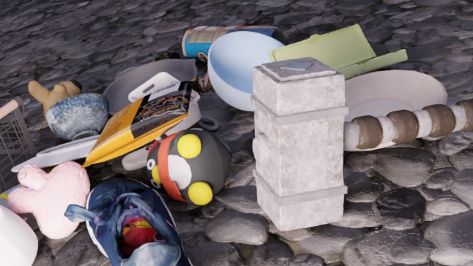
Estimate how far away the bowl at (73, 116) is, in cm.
110.9
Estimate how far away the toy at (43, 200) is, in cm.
85.3
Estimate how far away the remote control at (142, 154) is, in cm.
98.7
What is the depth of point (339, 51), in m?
0.96
